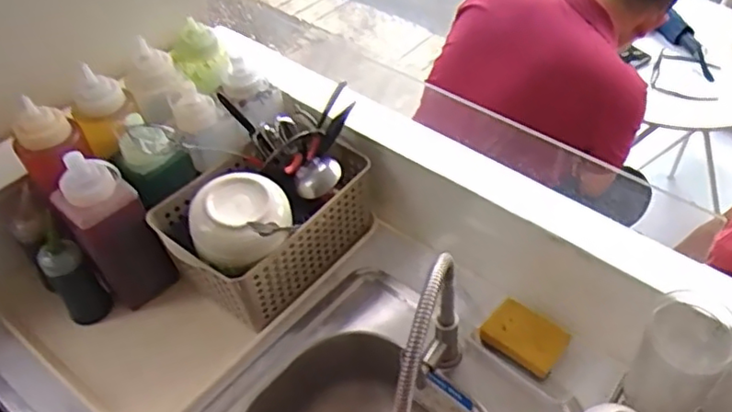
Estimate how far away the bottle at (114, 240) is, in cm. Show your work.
Endpoints: (63, 156), (159, 295)
Real size ~ 21.6 cm
Size in the image = sqrt((159 - 63)**2 + (295 - 156)**2) = 169 px
Focal length ~ 620 px
Depth = focal length * real size / size in the image = 620 * 21.6 / 169 = 79.2 cm
